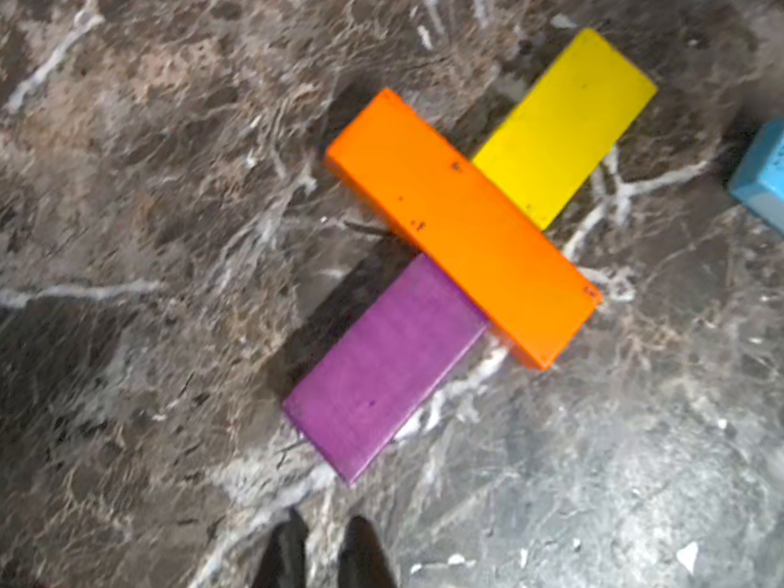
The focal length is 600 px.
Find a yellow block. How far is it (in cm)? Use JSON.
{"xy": [561, 124], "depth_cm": 18.7}
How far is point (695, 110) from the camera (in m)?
0.21
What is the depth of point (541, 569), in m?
0.17
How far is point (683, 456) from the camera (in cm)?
18.3
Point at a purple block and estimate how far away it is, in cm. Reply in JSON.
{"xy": [382, 367], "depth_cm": 17.0}
